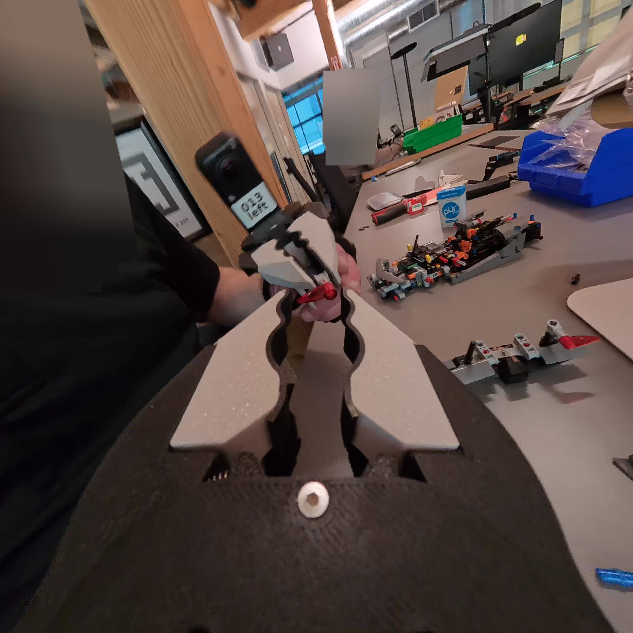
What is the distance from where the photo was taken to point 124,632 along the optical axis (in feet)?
0.118

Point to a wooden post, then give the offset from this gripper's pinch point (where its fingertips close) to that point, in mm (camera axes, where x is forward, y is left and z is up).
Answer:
(178, 103), offset (412, 294, 439)

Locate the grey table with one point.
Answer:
(445, 308)

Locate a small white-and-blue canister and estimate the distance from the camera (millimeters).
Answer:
(451, 206), 526 millimeters

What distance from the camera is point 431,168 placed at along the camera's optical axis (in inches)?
49.61

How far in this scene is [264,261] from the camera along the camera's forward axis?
200mm

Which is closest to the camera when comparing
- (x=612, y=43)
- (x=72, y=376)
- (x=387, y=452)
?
(x=387, y=452)

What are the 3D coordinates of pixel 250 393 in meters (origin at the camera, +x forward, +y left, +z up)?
(0.075, 0.019, -0.022)

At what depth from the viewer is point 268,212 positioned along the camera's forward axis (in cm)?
27.9

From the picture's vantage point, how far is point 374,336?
0.097 meters

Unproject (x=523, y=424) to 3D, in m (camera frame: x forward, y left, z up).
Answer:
(0.198, -0.154, -0.081)

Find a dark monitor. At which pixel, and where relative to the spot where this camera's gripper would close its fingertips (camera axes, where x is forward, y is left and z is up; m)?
(524,51), offset (4.541, -3.673, 4.667)

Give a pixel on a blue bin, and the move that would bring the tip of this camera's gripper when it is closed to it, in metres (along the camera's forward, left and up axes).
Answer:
(579, 176), offset (0.243, -0.390, 0.193)

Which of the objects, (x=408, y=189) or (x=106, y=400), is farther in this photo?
(x=408, y=189)

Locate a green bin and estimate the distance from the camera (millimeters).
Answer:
[433, 133], 1553 millimeters

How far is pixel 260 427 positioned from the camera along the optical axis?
0.067 metres

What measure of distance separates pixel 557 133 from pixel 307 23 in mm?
6556

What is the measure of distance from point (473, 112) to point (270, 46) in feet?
12.520

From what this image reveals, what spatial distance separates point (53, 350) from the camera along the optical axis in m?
0.173

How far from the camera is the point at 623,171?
1.231ft

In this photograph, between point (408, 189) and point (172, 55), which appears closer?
point (172, 55)

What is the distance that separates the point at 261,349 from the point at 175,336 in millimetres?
204

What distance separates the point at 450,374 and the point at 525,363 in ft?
0.652
